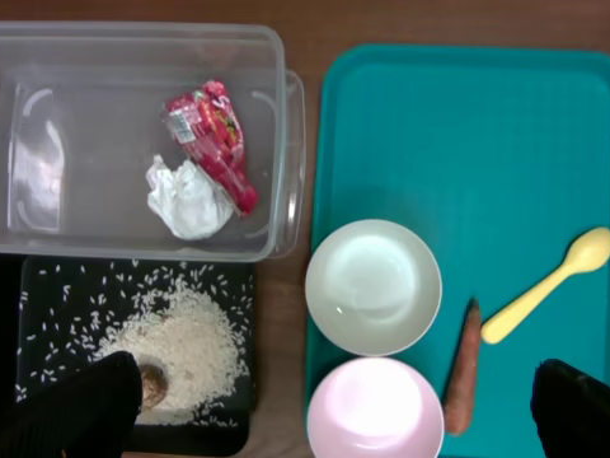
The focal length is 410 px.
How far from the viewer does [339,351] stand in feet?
1.347

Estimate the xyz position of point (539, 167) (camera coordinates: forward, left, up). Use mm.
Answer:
(390, -232, 61)

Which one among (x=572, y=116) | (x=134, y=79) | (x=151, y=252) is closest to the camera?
(x=151, y=252)

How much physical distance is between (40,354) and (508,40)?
1.904 feet

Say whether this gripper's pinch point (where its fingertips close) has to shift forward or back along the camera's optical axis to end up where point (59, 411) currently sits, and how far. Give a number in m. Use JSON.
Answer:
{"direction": "back", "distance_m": 0.023}

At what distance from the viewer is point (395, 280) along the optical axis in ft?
1.318

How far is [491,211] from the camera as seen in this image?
1.296 feet

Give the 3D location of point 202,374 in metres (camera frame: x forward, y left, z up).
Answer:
(0.423, 0.102, -0.146)

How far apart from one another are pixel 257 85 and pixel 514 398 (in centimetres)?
40.3

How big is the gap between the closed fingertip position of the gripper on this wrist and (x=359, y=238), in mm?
302

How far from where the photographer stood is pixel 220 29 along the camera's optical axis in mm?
337

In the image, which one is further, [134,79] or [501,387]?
[134,79]

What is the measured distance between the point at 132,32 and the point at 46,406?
0.357m

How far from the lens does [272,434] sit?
420 millimetres

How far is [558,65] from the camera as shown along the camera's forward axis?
38.5 centimetres

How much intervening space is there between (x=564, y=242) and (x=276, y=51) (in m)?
0.322

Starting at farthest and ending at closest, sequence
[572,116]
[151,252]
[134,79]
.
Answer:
[134,79] > [572,116] > [151,252]

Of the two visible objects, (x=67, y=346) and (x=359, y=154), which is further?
(x=67, y=346)

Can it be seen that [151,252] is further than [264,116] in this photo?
No

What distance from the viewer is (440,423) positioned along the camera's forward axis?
356 millimetres

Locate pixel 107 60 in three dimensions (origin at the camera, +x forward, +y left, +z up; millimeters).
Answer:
(412, 189, 162)

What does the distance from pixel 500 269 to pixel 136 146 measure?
1.275ft

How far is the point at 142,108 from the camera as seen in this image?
0.441 m

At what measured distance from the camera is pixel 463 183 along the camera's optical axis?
1.311 feet

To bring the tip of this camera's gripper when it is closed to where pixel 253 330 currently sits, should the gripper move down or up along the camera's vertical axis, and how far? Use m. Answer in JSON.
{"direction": "down", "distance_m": 0.068}

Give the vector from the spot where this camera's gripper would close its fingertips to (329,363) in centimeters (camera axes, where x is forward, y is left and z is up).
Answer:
(31.6, -1.9, -10.0)

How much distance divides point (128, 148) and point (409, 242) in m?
0.302
